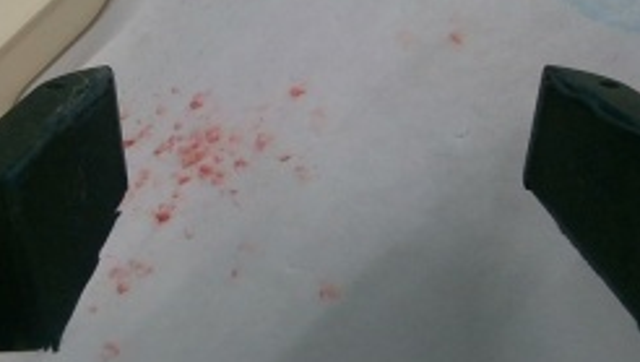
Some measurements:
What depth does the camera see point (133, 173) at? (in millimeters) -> 165 millimeters
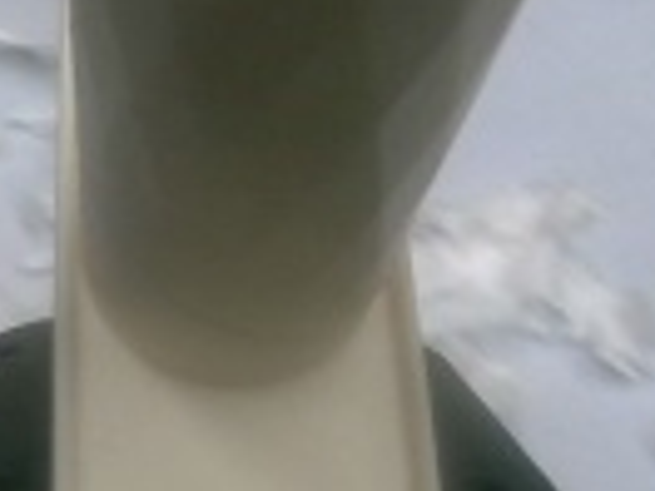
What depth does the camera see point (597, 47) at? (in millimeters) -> 367 millimeters
